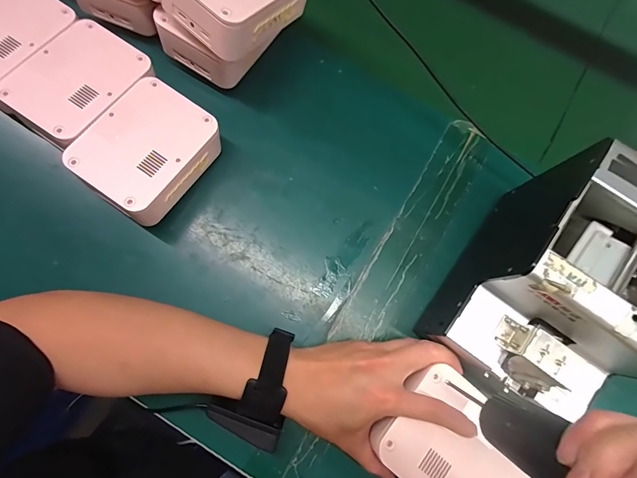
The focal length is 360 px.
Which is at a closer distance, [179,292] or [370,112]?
[179,292]

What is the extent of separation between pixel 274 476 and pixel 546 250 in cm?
30.5

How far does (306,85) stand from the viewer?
16.96 inches

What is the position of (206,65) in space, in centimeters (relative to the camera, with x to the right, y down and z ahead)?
(-12.2, -18.8, 38.4)

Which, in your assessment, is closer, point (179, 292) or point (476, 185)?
point (179, 292)

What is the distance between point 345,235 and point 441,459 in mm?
221

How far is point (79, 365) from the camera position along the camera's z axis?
0.267m

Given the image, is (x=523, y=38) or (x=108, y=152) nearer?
(x=108, y=152)

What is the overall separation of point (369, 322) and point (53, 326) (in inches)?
11.16

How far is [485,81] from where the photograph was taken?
0.586 metres

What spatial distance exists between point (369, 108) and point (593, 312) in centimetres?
30.5

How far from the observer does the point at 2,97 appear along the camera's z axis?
0.332 metres

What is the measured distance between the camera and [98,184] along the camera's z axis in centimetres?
32.3

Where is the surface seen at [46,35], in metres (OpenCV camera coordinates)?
(-0.277, -0.206, 0.352)

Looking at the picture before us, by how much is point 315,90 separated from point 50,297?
13.61 inches

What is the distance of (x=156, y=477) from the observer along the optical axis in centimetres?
37.4

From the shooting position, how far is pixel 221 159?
1.301 ft

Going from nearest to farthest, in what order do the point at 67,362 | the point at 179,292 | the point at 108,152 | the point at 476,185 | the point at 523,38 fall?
1. the point at 67,362
2. the point at 108,152
3. the point at 179,292
4. the point at 476,185
5. the point at 523,38

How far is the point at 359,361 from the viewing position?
1.002ft

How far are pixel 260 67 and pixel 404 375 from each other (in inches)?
14.47

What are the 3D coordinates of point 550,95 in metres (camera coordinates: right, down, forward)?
(0.348, -0.216, 0.566)

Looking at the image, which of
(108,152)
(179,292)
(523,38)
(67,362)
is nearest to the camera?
(67,362)

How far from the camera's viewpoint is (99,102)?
343 mm
